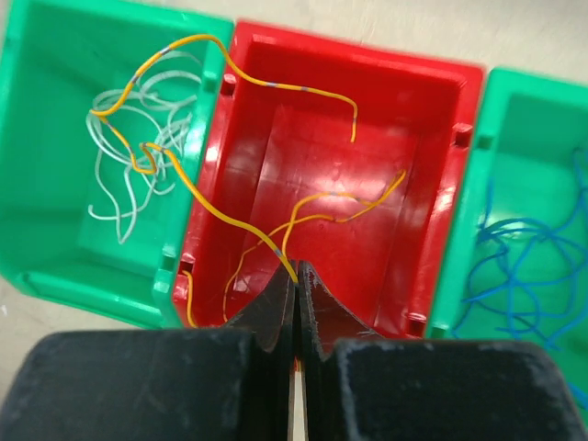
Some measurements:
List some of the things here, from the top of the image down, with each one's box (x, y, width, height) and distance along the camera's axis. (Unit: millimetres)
green plastic bin: [0, 0, 233, 328], 207 mm
red plastic bin: [173, 21, 311, 316], 246 mm
white cable: [85, 51, 116, 193], 251 mm
green plastic bin: [427, 69, 161, 323], 188 mm
blue cable: [451, 149, 137, 202], 228 mm

